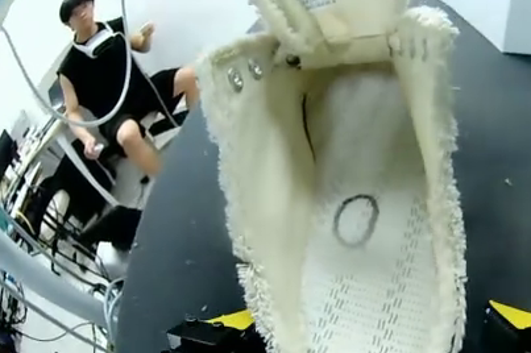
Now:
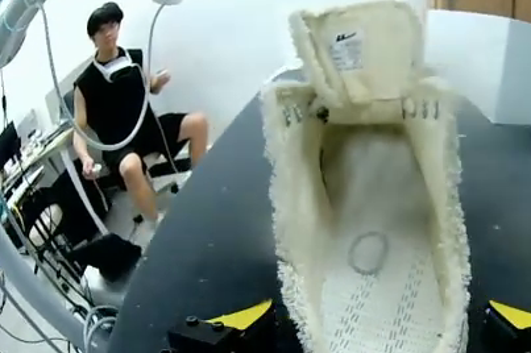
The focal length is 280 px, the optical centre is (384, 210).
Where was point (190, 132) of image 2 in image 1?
[184, 86]
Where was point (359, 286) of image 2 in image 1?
[344, 263]
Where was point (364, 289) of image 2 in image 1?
[350, 267]
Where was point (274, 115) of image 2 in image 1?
[211, 89]
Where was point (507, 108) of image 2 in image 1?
[517, 36]
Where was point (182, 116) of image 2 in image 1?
[174, 71]
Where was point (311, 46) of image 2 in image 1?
out of view
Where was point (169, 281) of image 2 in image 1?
[160, 268]
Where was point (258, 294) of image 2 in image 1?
hidden
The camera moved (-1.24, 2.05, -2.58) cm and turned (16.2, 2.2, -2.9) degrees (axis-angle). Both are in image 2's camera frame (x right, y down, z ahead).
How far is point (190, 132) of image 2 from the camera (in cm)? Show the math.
Match in image 1: (184, 86)
Lens distortion: too large to triangulate
Depth by eye ≈ 108.6 cm
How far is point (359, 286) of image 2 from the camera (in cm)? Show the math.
Match in image 1: (344, 263)
Lens distortion: small
With the camera's turn undone = (344, 263) rotated by (-16.2, -2.2, 2.9) degrees = (323, 350)
Shift in y = 350 − 286 = 64 px
Pixels from centre = 350 − 210 = 140 px
Depth = (focal length × move down − pixels from centre × move ahead) / shift = (280 × 2.05 − 140 × (-2.58)) / 64 = (574 − (-361.2)) / 64 = 935.2 / 64 = 14.6 cm
